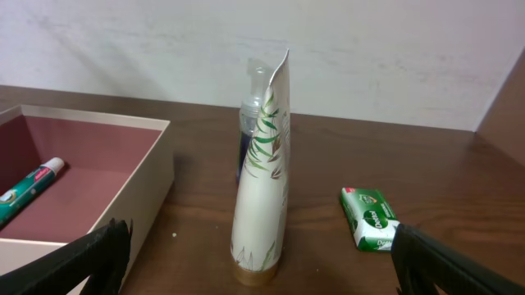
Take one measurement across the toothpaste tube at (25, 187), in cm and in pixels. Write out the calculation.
Physical size ≈ 2.3 cm
Endpoints: (20, 182), (34, 197)
Size in the image = sqrt((34 - 20)^2 + (197 - 182)^2) = 21 px
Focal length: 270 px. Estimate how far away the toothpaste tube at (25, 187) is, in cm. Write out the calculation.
Distance = focal length * physical size / size in the image = 270 * 2.3 / 21 = 29.6 cm
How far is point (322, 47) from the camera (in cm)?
54.7
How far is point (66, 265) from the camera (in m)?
0.065
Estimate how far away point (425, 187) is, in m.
0.429
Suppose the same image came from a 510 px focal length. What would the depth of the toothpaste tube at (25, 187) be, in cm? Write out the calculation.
Distance = focal length * physical size / size in the image = 510 * 2.3 / 21 = 55.9 cm
